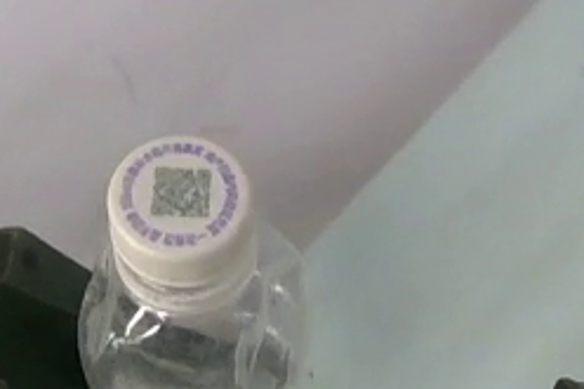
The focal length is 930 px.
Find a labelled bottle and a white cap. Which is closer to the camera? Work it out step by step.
Labelled bottle: at (194, 310), depth ≈ 20.5 cm
White cap: at (177, 194), depth ≈ 18.5 cm
Compare the depths: 18.5 < 20.5
Closer to the camera: white cap
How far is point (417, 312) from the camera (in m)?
0.692
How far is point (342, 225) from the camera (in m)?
0.815
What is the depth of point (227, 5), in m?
0.750
